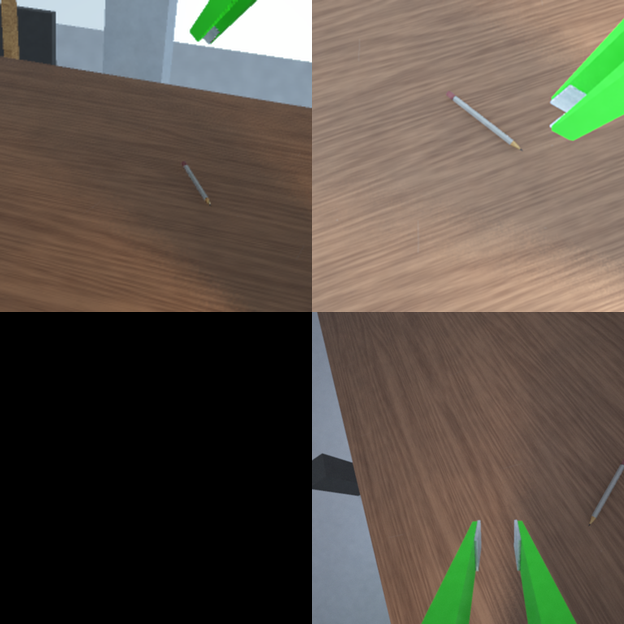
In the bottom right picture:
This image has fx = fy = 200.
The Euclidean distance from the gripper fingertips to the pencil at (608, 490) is 0.300 m.
